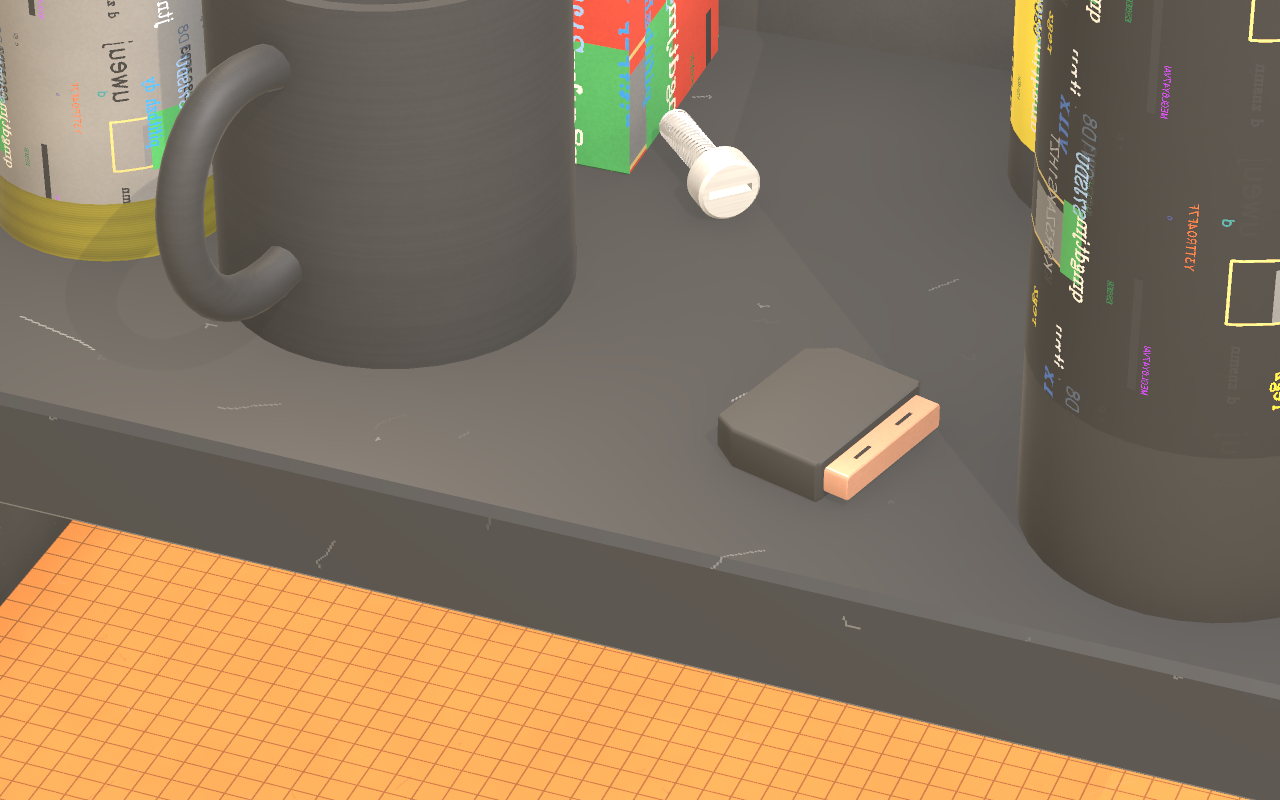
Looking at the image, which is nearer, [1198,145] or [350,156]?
[1198,145]

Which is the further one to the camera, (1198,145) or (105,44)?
(105,44)

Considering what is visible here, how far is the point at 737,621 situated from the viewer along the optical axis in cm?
92.6

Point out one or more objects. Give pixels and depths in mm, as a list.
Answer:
- plug (825,424): 942 mm
- bolt (711,168): 1017 mm

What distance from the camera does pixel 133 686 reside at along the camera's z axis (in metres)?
2.064

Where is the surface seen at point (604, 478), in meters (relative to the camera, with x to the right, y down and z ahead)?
(-0.007, 0.016, 0.943)

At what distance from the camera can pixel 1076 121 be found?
85.8cm

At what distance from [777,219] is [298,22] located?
0.143 meters

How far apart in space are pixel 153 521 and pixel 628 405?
0.105m

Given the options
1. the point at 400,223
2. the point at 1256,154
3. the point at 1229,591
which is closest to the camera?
the point at 1256,154

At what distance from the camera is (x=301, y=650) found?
2.086m

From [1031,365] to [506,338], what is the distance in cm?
13.3

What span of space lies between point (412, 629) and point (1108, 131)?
50.09 inches

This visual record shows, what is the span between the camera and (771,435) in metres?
0.939

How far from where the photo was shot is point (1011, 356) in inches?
38.58

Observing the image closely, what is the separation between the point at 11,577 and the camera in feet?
6.953

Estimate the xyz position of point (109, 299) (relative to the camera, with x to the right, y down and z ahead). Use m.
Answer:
(-0.117, -0.022, 0.999)

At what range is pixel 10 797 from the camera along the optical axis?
200.0cm
